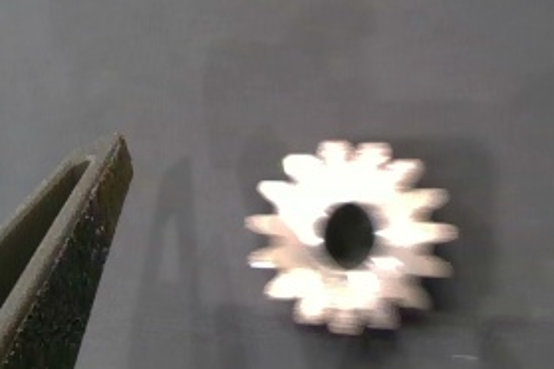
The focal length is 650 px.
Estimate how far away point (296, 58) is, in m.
0.167
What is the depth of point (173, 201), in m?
0.168
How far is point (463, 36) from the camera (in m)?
0.165
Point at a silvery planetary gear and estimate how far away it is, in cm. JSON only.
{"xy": [348, 185], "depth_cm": 14.3}
